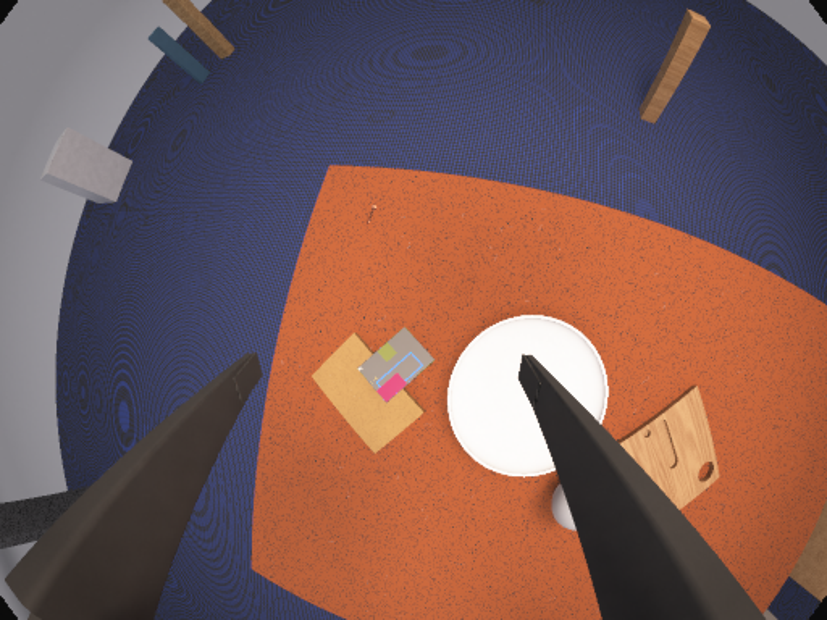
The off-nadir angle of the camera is 14 degrees.
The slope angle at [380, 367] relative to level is 12 degrees.
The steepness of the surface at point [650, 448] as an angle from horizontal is 0 degrees.
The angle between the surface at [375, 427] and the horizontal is 0 degrees.
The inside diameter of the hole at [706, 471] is 1.2 inches.
